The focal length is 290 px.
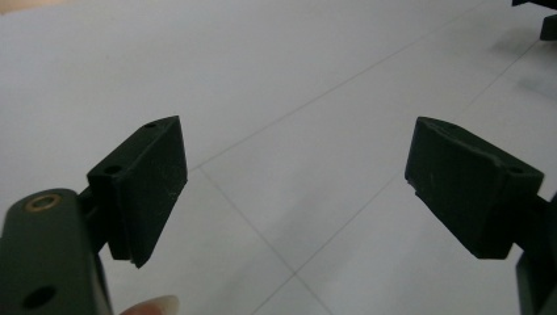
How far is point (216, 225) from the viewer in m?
0.165

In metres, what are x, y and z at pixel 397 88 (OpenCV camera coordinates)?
(0.113, -0.066, 0.269)

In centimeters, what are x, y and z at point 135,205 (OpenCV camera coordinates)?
(-3.6, 1.2, 7.1)

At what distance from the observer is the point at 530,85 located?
293mm

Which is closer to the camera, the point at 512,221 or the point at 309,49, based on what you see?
the point at 512,221

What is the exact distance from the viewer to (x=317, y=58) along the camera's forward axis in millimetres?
290

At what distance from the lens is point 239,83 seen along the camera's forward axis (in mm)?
253

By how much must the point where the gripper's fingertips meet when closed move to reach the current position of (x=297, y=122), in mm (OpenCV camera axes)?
(10, -23, 119)

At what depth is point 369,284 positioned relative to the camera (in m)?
0.152

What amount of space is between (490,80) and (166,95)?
31.9 cm

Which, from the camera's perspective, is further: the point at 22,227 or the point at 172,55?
the point at 172,55

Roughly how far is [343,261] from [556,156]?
20.8cm

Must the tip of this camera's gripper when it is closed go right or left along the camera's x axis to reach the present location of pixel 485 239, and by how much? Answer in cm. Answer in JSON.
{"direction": "right", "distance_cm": 4.9}

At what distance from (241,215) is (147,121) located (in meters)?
0.108

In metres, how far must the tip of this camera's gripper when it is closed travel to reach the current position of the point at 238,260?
0.080

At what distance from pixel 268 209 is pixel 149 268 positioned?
0.236 feet

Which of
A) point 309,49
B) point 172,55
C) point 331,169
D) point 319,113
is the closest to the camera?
point 331,169

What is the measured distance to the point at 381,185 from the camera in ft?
0.635

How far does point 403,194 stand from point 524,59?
0.283 m

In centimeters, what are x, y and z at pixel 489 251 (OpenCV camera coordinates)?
(5.5, 2.5, 7.4)

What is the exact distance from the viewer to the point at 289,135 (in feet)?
0.709

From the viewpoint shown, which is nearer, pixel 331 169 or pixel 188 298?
pixel 188 298

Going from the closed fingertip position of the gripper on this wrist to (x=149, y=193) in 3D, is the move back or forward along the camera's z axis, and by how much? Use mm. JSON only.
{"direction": "back", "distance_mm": 30}

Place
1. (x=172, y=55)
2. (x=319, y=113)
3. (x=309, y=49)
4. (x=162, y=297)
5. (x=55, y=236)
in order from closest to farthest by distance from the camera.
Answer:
(x=55, y=236) < (x=162, y=297) < (x=319, y=113) < (x=172, y=55) < (x=309, y=49)

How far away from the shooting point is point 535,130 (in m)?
0.247

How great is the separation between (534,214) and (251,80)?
22.4 centimetres

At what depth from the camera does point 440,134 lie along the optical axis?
85 mm
